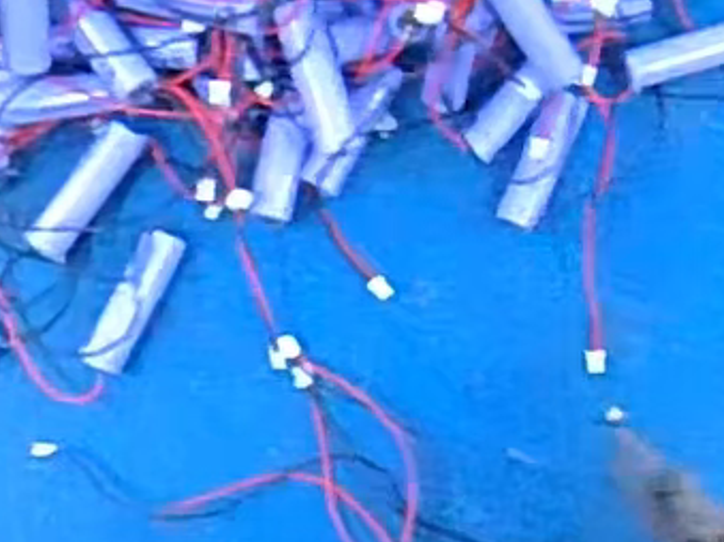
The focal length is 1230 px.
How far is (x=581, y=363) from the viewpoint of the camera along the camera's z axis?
420 mm

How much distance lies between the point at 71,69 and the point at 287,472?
149mm

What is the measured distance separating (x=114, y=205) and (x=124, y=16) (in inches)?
2.54

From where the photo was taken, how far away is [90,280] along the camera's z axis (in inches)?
16.68

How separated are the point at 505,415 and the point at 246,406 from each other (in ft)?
0.287

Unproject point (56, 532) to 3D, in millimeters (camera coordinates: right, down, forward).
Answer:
(-100, 86, 426)

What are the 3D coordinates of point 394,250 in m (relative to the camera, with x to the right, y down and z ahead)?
(0.011, -0.007, 0.425)

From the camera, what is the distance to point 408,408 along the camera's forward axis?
422 mm

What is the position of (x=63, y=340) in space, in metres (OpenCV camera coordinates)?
(-0.098, 0.023, 0.422)

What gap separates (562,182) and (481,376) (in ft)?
0.238

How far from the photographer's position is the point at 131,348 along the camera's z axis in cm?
42.3

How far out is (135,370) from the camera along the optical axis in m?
0.424

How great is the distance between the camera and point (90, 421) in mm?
424

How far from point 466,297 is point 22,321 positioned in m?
0.147

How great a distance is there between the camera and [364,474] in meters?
0.419

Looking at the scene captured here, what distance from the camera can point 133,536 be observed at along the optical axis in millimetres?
424

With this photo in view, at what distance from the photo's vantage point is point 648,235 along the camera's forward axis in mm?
422

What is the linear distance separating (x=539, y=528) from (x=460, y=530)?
27 mm
